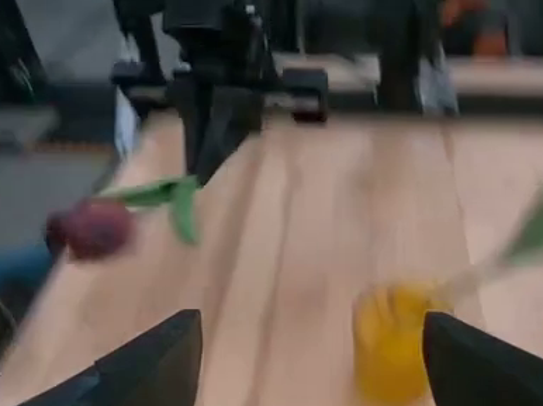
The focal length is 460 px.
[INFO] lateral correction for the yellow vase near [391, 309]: right
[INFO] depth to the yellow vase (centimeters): 30.0
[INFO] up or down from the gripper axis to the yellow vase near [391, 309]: down
